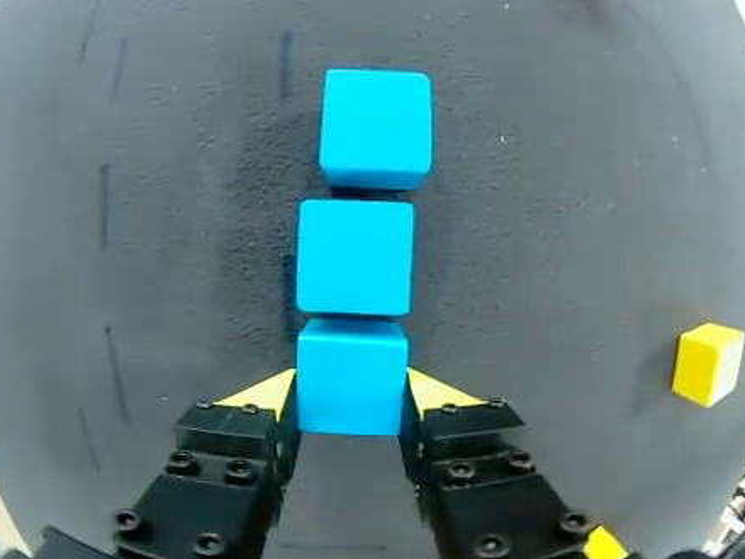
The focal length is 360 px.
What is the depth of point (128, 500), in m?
0.123
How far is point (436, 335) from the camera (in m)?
0.120
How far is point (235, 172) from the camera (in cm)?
12.5
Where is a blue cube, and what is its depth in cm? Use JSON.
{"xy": [375, 112], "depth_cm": 9.3}
